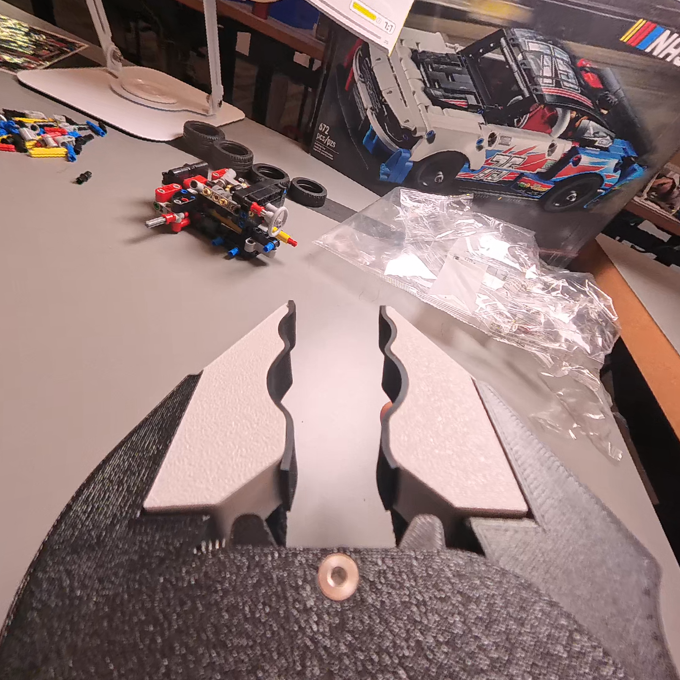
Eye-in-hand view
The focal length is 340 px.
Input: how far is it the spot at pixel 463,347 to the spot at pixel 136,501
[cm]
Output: 28
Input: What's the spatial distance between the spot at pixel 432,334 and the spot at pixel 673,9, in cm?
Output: 34
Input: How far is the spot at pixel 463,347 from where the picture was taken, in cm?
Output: 30
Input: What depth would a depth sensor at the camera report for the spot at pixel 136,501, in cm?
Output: 6
